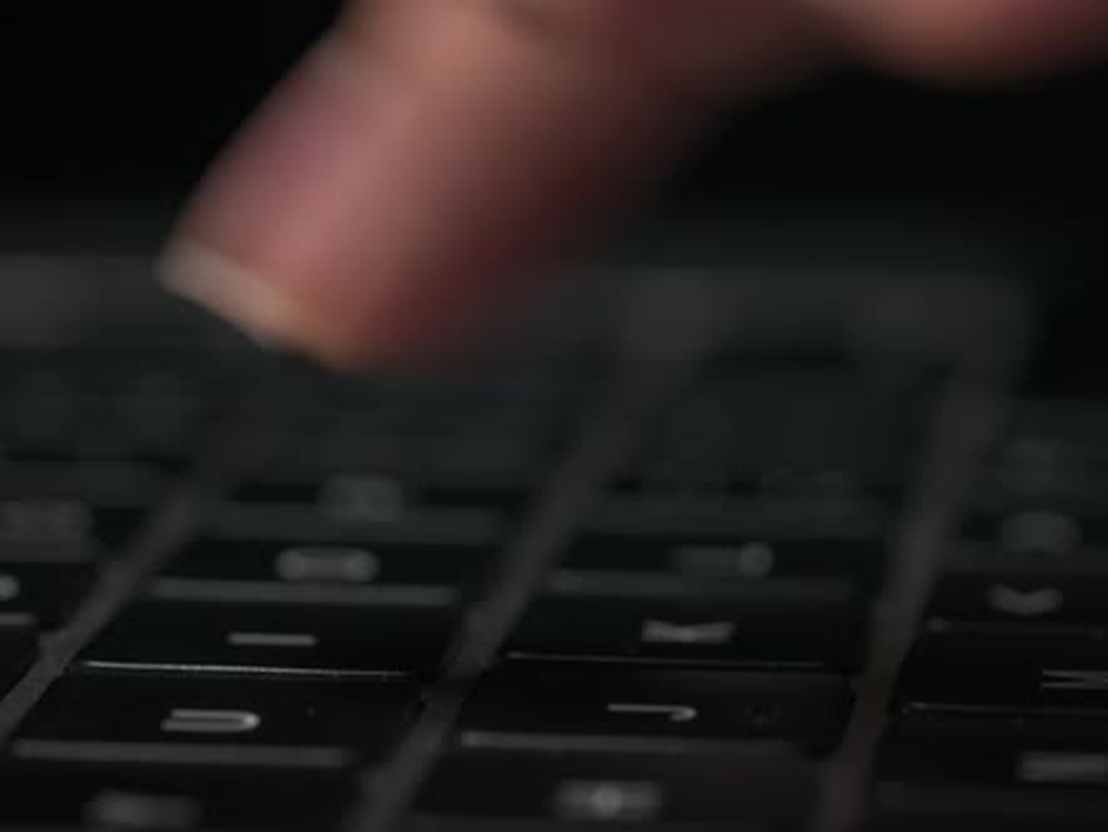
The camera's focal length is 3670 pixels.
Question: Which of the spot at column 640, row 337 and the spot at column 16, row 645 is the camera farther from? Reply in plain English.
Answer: Checking the spot at column 640, row 337 against the spot at column 16, row 645, the farther from the camera turns out to be the spot at column 640, row 337.

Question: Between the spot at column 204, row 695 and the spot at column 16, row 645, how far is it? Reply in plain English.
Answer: A string stretched from the spot at column 16, row 645 to the spot at column 204, row 695 would measure 0.4 inches.

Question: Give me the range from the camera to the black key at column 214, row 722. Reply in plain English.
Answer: The distance from the camera to the black key at column 214, row 722 is 5.8 inches.

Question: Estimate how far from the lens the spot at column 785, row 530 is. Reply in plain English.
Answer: In this image, the depth of the spot at column 785, row 530 is roughly 6.6 inches.

